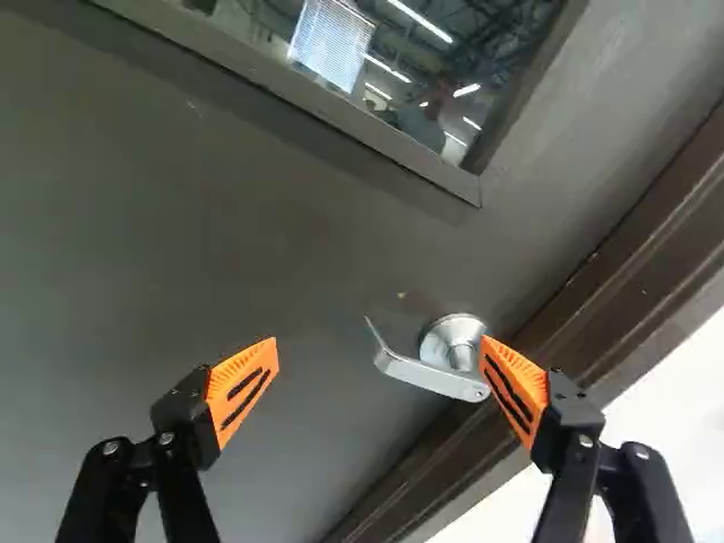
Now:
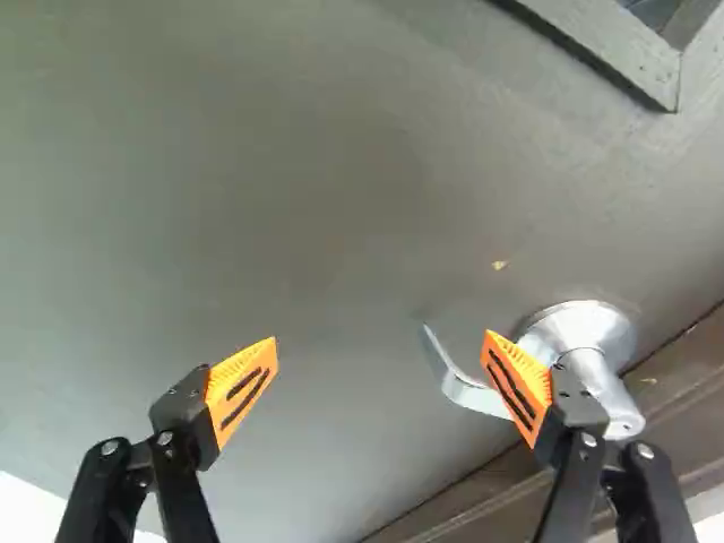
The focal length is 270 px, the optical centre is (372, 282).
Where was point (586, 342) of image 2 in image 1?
[464, 340]
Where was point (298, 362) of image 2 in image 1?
hidden
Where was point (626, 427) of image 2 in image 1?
[480, 393]
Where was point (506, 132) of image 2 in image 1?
[390, 219]
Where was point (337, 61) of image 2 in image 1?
[279, 181]
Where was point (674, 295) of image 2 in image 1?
[512, 306]
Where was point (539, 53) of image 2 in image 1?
[401, 177]
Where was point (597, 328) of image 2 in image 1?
[469, 332]
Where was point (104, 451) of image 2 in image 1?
on the gripper
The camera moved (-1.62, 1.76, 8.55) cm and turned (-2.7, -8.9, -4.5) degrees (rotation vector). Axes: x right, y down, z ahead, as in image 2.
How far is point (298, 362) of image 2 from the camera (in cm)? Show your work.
In image 1: hidden, so can't triangulate
Depth by eye ~ 25.7 cm
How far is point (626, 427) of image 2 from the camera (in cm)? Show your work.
In image 1: (480, 393)
Lens distortion: small
With the camera's turn undone = (480, 393) rotated by (2.7, 8.9, 4.5) degrees = (520, 396)
Disparity in x = 520 - 626 = -106 px
Pixels from centre = 520 - 372 = 148 px
Depth = (focal length * move right - pixels from centre * move ahead) / disparity = (270 * (-1.62) - 148 * 8.55) / (-106) = (-437.4 - 1265.4) / (-106) = -1702.8 / (-106) = 16.1 cm
